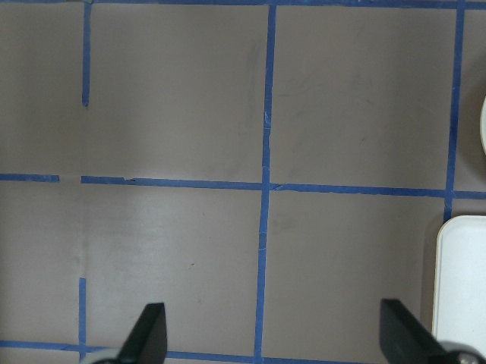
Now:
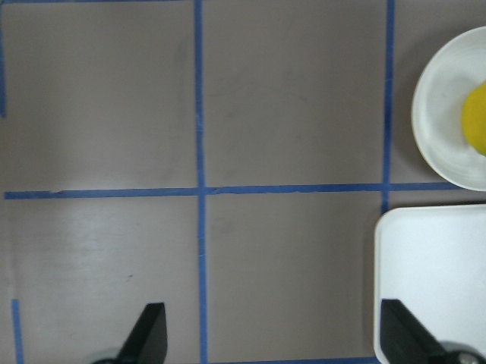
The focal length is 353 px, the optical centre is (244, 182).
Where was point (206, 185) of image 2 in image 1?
[270, 181]
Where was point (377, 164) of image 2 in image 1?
[441, 170]
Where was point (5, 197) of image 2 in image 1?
[82, 181]
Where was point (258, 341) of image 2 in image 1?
[311, 339]
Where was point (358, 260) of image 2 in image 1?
[417, 265]
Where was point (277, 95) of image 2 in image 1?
[345, 98]
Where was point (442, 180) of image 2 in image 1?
out of view
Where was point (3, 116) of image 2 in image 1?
[86, 106]
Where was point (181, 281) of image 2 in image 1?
[239, 273]
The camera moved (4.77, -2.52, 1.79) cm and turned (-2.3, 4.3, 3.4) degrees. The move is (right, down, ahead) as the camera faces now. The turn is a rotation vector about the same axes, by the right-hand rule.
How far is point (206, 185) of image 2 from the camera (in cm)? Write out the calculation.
In image 1: (270, 181)
Lens distortion: small
With the camera's turn undone = (270, 181) rotated by (2.3, -4.3, -3.4) degrees = (243, 166)
Parallax in x = 243 - 206 = 37 px
Pixels from centre = 243 - 244 = -1 px
Depth = (focal length * move right - pixels from centre * move ahead) / parallax = (353 * 4.77 - (-1) * 1.79) / 37 = (1683.81 - (-1.79)) / 37 = 1685.6 / 37 = 45.6 cm
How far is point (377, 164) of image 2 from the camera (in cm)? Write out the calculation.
In image 1: (441, 170)
Lens distortion: small
With the camera's turn undone = (441, 170) rotated by (2.3, -4.3, -3.4) degrees = (407, 146)
Parallax in x = 407 - 377 = 30 px
Pixels from centre = 407 - 244 = 163 px
Depth = (focal length * move right - pixels from centre * move ahead) / parallax = (353 * 4.77 - 163 * 1.79) / 30 = (1683.81 - 291.77) / 30 = 1392.04 / 30 = 46.4 cm
